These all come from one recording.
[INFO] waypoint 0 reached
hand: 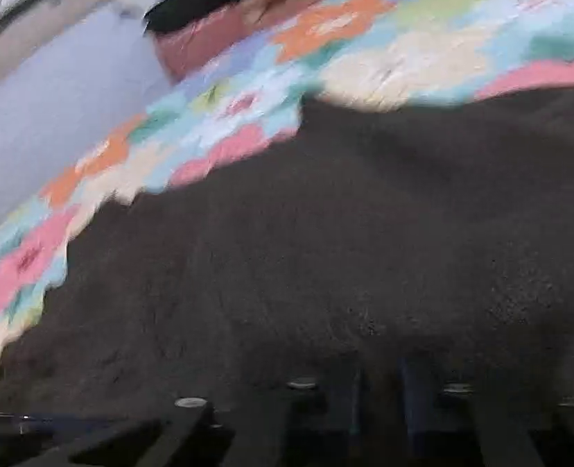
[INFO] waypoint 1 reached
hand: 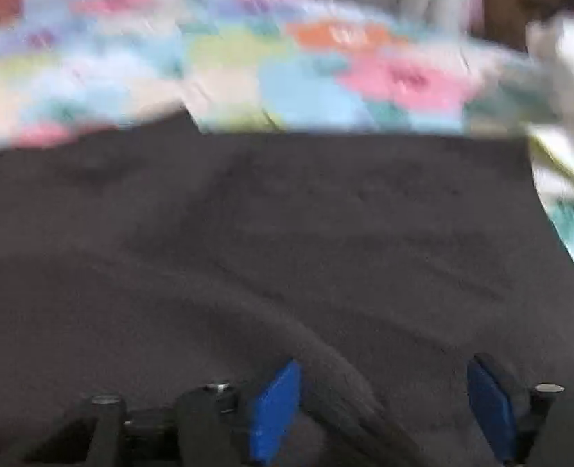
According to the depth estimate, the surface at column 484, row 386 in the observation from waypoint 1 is 11 cm from the camera.
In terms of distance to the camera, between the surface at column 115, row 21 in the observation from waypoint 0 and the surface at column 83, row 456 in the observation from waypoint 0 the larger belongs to the surface at column 115, row 21 in the observation from waypoint 0.
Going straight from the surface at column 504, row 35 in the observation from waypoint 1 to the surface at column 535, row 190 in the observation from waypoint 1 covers 77 cm.
